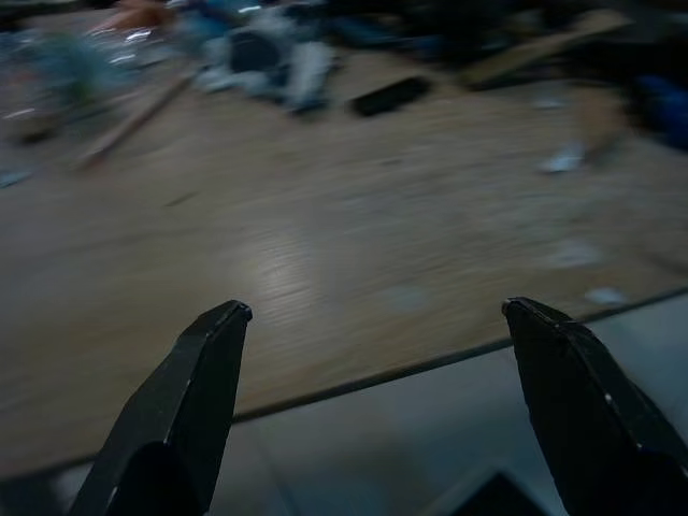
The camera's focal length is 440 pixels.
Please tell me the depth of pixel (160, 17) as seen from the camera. Somewhere near 524 millimetres.
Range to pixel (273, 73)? Estimated at 425 millimetres.
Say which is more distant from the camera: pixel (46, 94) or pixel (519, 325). Farther: pixel (46, 94)
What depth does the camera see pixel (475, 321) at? The camera is 219 millimetres from pixel (475, 321).
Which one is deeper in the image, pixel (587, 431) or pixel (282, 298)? Pixel (282, 298) is more distant.
